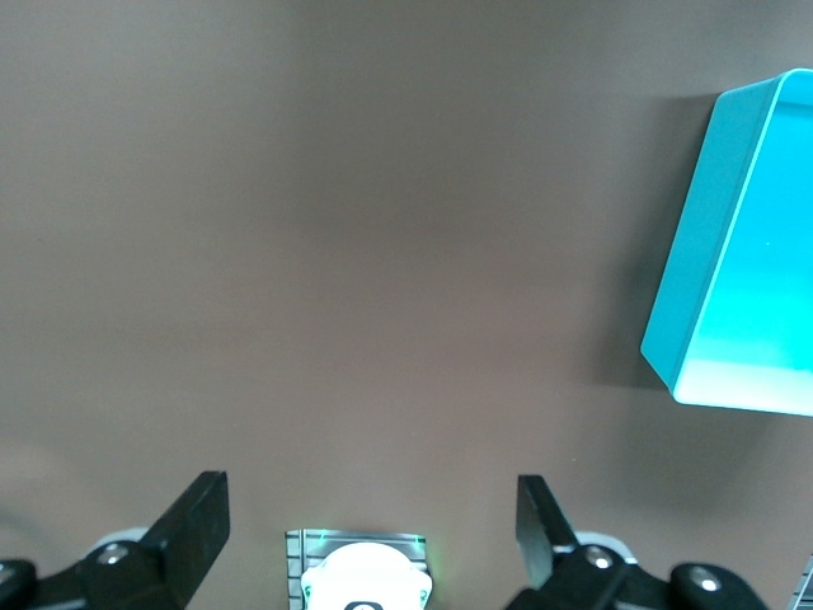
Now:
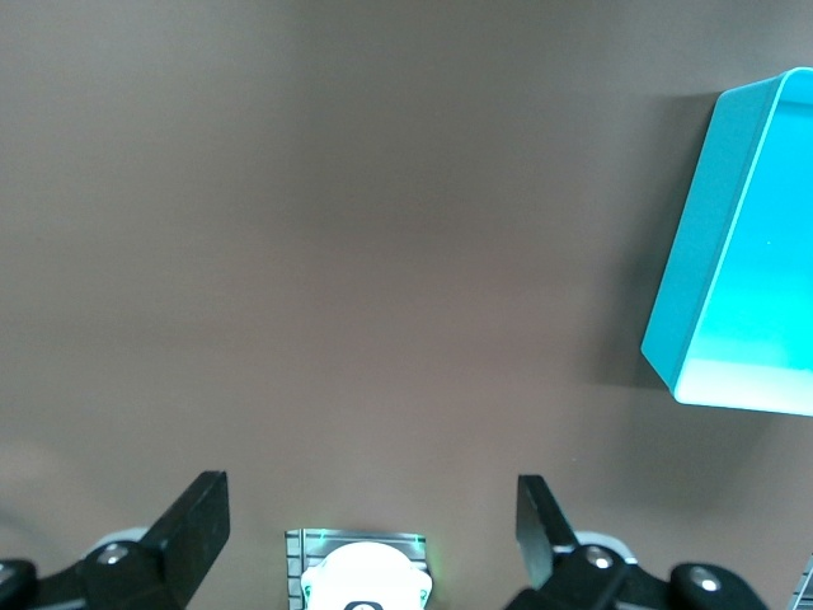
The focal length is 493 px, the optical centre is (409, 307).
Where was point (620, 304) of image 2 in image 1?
[620, 304]
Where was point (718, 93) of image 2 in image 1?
[717, 94]
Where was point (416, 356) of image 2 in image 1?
[416, 357]
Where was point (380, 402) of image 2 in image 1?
[380, 402]
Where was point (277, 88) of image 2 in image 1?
[277, 89]
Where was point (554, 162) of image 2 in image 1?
[554, 163]
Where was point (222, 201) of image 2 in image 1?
[223, 202]
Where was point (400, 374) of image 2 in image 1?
[400, 374]
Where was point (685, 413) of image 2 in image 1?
[685, 414]
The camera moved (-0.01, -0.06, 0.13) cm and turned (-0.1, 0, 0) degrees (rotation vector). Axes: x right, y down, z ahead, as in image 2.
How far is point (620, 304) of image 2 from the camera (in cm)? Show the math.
Same point in image 1: (620, 304)
Lens distortion: small
With the camera's turn undone = (620, 304) rotated by (0.1, 0, 0) degrees = (620, 303)
Disparity in y = 303 - 304 = -1 px, too small to triangulate
Depth ≈ 58.1 cm
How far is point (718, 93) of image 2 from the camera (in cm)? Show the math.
Same point in image 1: (717, 94)
Lens distortion: small
With the camera's turn undone = (717, 94) rotated by (0.1, 0, 0) degrees = (717, 93)
Disparity in x = 717 - 718 = -1 px, too small to triangulate
Depth ≈ 50.3 cm
